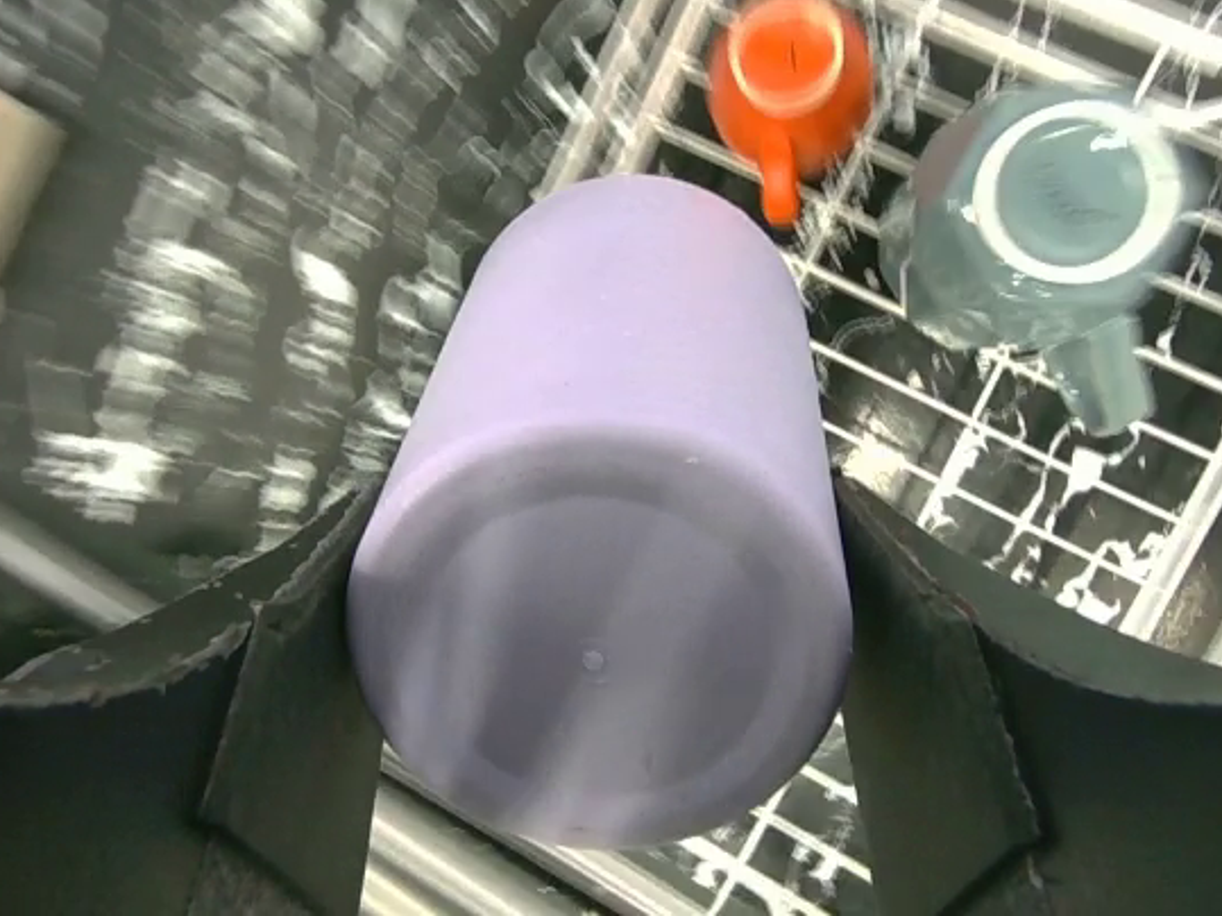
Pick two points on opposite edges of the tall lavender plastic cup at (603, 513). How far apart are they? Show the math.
Real span ≈ 6.0 cm
Edges: (356, 554), (828, 477)
Apparent span = sqrt((828 - 356)^2 + (554 - 477)^2) = 478 px
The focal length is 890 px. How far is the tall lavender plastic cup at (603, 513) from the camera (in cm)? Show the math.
Depth = focal length * real span / apparent span = 890 * 6.0 / 478 = 11.2 cm
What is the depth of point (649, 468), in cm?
10.2
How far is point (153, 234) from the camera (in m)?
0.468
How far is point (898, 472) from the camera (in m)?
0.394
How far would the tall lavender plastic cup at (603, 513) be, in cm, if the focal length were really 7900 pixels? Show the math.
Depth = focal length * real span / apparent span = 7900 * 6.0 / 478 = 99.2 cm
